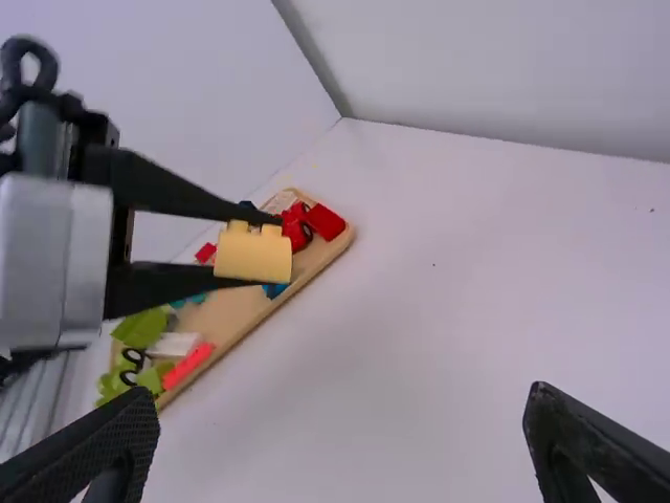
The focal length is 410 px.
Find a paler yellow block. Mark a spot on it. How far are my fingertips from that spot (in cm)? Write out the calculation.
Where the fingertips would meet: pixel (339, 407), depth: about 9.5 cm
Paler yellow block: pixel (247, 256), depth: about 17.5 cm
Forward = object depth - fingertip depth = 17.5 - 9.5 = 8.0 cm
Right of the fingertips: about -3.8 cm
Down from the fingertips: about -3.5 cm
Straight-line distance = sqrt(forward^2 + right^2 + down^2) = sqrt(8.0^2 + (-3.8)^2 + (-3.5)^2) = 9.5 cm
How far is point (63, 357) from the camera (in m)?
0.675
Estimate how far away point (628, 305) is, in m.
0.267
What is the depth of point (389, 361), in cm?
34.0
